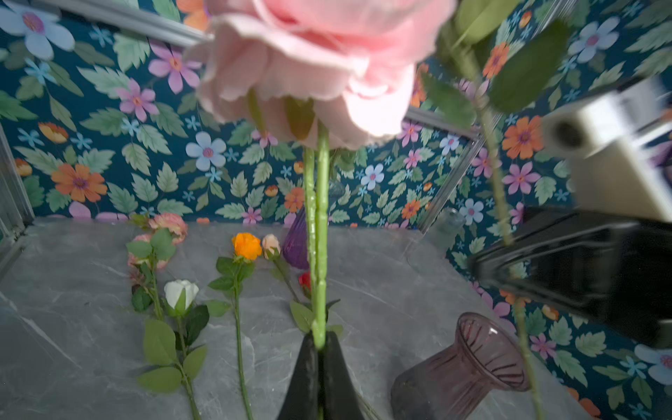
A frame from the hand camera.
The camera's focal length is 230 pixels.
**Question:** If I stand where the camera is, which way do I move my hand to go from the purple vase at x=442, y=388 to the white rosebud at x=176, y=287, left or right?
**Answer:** left

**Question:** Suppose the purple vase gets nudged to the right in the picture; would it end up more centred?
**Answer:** no

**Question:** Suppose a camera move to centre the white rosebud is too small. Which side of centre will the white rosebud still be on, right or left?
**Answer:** left

